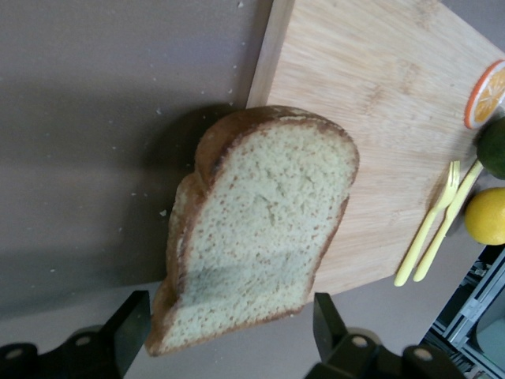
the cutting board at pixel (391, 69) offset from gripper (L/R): 9.6 centimetres to the right.
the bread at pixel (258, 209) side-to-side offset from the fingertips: 1.3 centimetres to the right.
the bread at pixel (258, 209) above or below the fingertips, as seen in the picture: Above.
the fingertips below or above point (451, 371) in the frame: Above.
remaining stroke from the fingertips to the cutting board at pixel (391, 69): 3.7 centimetres.
